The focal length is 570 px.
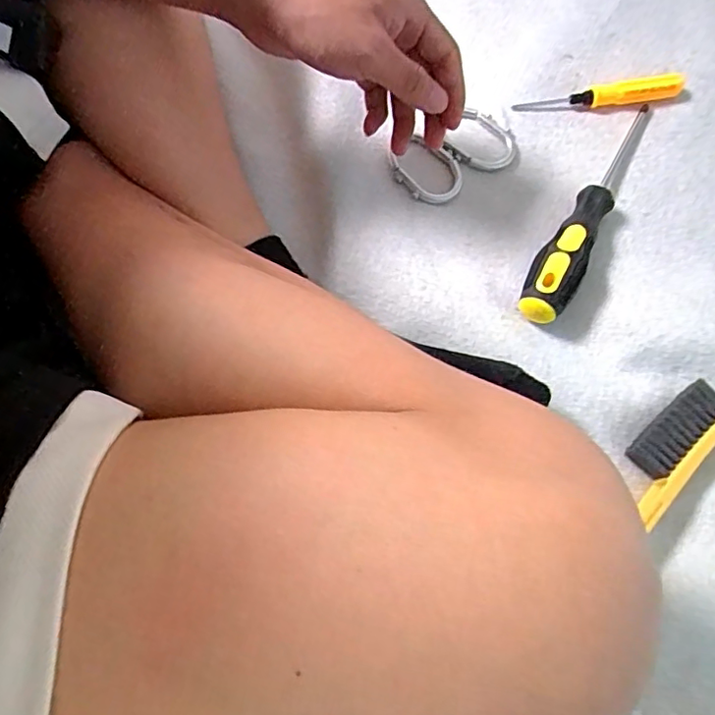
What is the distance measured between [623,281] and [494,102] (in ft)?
0.55

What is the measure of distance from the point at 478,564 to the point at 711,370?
293mm

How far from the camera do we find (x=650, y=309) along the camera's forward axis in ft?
1.23

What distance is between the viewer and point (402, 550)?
0.15m

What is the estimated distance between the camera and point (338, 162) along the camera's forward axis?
1.345 ft

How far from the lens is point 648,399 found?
13.93 inches

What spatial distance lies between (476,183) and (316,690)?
1.183 ft

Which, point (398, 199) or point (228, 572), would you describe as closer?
point (228, 572)

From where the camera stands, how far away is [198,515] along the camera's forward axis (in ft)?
0.53

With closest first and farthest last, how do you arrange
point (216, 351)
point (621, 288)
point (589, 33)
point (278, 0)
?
point (216, 351)
point (278, 0)
point (621, 288)
point (589, 33)

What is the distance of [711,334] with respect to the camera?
0.36 metres

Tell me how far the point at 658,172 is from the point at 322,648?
1.363 feet

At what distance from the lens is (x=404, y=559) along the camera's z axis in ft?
0.47

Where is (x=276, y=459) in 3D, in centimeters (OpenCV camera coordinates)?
(-2.4, 3.0, 16.7)

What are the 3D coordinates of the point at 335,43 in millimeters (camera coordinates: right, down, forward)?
(-12, -165, 298)

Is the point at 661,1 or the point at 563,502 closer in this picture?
the point at 563,502

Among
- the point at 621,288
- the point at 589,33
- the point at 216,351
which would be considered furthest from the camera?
the point at 589,33

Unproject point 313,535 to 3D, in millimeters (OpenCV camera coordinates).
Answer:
(-12, 48, 151)

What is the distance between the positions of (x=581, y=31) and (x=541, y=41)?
34mm

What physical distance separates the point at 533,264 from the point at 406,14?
0.17 metres

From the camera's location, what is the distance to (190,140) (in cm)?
36.7

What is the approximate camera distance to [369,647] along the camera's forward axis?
0.459 ft
